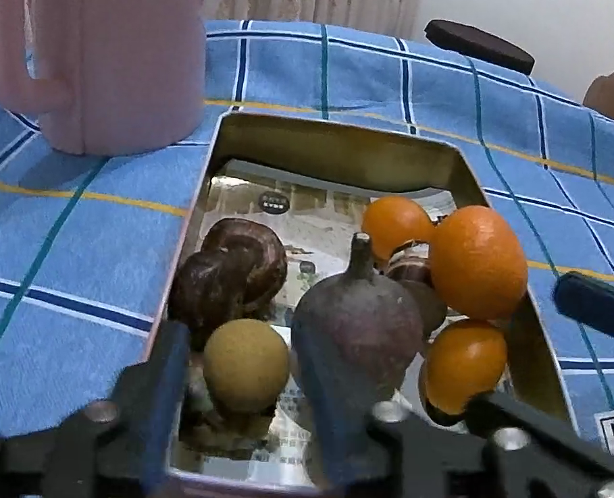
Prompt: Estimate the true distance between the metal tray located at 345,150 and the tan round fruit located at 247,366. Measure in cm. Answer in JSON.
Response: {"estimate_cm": 17.6}

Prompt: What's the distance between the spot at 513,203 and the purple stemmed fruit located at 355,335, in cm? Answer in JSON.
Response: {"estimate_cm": 22.9}

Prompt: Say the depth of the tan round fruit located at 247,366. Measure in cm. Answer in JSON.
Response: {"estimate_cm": 10.3}

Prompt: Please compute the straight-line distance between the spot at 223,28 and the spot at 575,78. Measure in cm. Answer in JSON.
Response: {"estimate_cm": 259.4}

